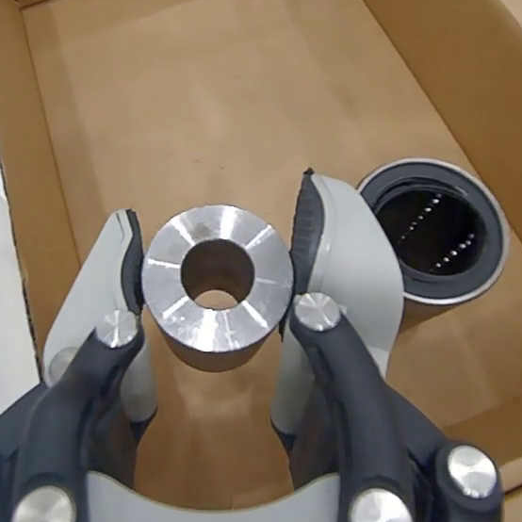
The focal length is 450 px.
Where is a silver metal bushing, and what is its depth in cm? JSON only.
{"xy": [217, 246], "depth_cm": 11.6}
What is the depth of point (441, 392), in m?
0.188
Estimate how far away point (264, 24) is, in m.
0.269
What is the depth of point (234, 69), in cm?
25.8
